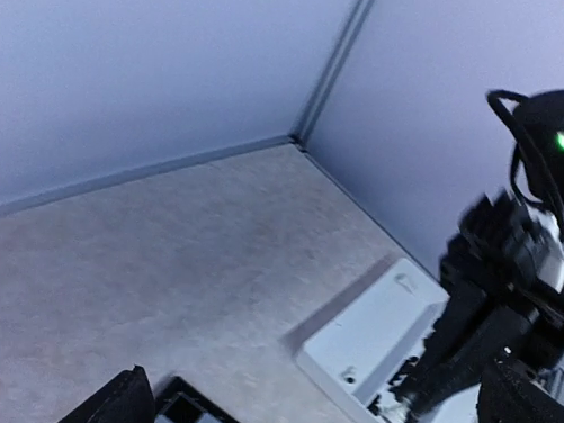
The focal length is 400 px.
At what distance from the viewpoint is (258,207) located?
0.640m

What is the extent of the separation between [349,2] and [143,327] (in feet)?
2.102

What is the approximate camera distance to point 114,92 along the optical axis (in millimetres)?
495

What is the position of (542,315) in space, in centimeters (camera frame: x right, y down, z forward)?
(14.5, 6.0, 18.5)

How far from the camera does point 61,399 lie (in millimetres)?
327

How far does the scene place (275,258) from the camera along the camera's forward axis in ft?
1.872

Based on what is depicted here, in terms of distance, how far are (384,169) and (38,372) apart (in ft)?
2.197

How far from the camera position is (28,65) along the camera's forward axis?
14.86 inches

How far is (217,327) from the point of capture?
45.8 centimetres

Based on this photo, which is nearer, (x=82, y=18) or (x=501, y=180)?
(x=82, y=18)

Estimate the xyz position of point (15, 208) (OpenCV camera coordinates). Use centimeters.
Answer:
(-36.7, -0.1, 46.3)

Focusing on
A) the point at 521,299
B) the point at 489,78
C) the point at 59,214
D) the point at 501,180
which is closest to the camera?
the point at 521,299

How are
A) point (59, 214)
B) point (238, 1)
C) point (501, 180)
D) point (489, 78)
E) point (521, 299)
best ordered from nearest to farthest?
point (521, 299)
point (59, 214)
point (238, 1)
point (489, 78)
point (501, 180)

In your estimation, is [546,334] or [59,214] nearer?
[546,334]

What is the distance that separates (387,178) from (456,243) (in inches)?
21.55

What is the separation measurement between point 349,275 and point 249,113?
35.0cm

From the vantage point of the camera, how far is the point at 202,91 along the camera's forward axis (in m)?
0.605

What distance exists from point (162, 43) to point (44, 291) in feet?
1.149

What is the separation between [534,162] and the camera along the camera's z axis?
0.717 feet

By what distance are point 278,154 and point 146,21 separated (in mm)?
386

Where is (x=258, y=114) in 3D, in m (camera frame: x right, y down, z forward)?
(-0.046, -0.185, 0.743)

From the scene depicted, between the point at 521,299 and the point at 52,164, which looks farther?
the point at 52,164

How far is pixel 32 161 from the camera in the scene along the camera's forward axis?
47.2 centimetres
